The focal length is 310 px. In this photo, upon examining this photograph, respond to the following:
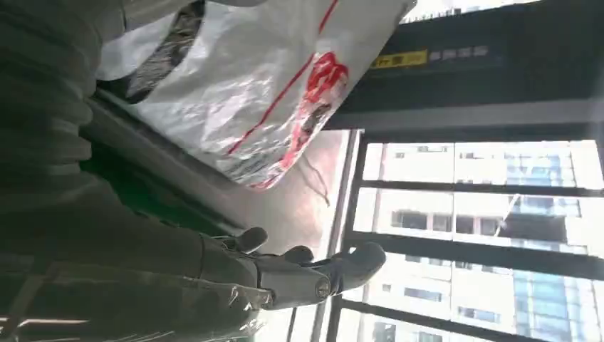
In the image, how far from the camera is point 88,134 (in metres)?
0.22

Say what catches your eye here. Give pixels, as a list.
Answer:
- yellow label [399, 59]

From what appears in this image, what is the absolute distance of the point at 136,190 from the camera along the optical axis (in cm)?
30.3

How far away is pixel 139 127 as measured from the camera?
0.26 metres

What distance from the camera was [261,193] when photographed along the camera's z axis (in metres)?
0.45
